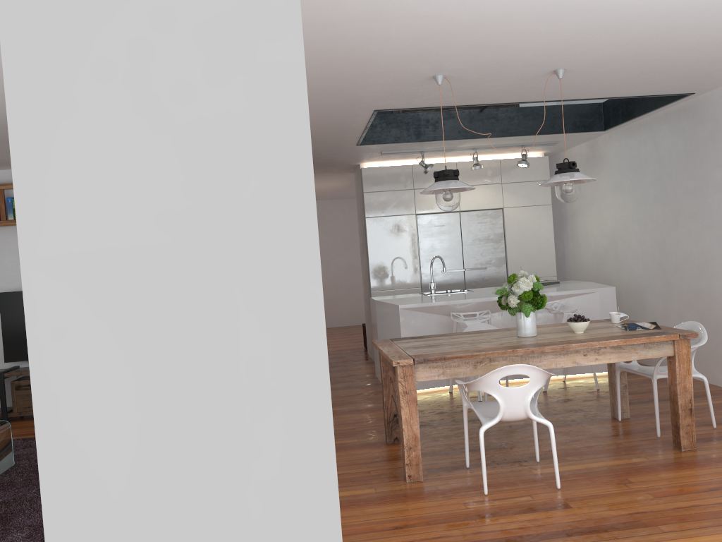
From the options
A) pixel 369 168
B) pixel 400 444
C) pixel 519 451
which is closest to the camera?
pixel 519 451

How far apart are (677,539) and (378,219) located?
5432mm

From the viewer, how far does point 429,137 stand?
655cm

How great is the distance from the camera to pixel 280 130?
1.72 meters

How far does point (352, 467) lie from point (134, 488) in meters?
2.51

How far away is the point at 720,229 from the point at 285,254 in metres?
4.77

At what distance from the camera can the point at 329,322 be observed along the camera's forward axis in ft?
40.4

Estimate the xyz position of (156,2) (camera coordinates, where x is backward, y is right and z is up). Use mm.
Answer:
(-1677, -547, 719)

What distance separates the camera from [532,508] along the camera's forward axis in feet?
10.5

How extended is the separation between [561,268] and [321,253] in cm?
520

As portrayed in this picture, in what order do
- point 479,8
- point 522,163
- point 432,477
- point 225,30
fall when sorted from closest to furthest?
point 225,30 < point 479,8 < point 432,477 < point 522,163

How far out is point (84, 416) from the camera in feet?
5.49

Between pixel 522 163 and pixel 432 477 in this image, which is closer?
pixel 432 477

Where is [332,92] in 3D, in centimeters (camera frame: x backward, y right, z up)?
(-434, -20, 124)

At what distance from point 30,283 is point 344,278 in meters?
10.7

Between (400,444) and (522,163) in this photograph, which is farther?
(522,163)

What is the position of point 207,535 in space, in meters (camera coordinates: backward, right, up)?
(-1.71, -0.42, -0.72)

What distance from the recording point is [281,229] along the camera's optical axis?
5.64 feet

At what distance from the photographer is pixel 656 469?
142 inches

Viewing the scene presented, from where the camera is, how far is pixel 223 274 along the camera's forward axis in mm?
1706

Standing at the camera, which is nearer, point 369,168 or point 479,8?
point 479,8

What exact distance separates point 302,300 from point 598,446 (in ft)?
10.2

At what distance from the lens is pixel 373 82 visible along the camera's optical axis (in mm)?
4173
